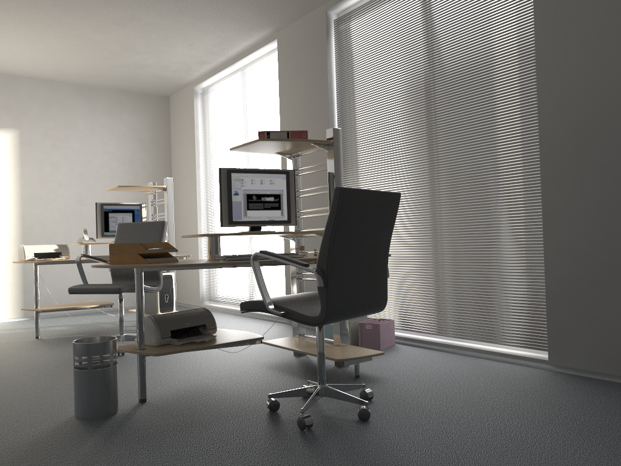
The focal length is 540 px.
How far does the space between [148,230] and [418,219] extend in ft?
7.44

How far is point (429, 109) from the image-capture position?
4060 millimetres

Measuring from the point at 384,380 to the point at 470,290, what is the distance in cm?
106

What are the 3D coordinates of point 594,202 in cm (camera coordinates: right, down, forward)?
(160, -17, 303)

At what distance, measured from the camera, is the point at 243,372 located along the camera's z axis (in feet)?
11.3

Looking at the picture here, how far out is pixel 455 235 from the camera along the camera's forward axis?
3.88 m

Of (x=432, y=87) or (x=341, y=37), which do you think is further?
(x=341, y=37)

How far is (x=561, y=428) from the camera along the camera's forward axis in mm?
2262

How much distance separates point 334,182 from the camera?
3.51 metres

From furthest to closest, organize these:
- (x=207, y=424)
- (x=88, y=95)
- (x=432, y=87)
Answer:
(x=88, y=95) > (x=432, y=87) > (x=207, y=424)

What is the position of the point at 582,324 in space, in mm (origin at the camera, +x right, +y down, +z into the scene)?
(1567, 529, 3098)

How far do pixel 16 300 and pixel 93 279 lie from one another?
3.04 feet

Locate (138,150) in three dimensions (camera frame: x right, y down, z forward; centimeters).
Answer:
(-239, -114, 747)

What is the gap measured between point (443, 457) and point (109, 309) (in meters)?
6.03

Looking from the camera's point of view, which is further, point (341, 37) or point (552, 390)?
point (341, 37)

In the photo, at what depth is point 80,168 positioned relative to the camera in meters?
7.00

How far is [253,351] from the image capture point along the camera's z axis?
4.13 metres

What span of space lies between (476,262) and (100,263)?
5.19 meters

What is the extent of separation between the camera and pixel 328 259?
229cm

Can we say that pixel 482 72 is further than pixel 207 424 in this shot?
Yes

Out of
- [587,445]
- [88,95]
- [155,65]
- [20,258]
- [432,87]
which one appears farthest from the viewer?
[88,95]

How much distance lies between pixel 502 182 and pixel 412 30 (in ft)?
4.78

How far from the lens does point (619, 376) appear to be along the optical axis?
2.93 metres
